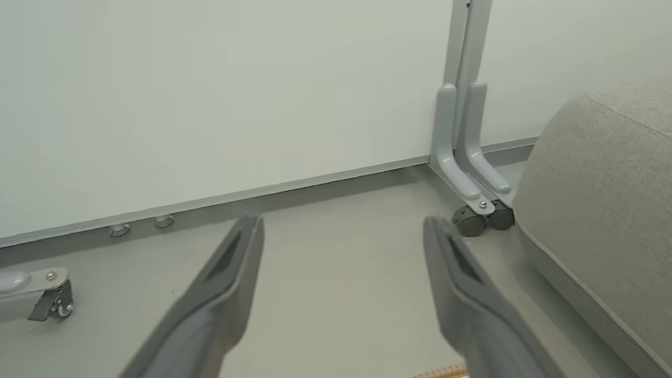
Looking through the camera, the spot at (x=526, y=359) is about 0.07 m away.
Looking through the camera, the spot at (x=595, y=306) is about 0.52 m away.
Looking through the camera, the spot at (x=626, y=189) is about 0.45 m away.
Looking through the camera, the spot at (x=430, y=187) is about 0.92 m away.
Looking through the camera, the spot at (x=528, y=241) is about 0.63 m away.
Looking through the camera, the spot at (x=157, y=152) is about 0.69 m away.
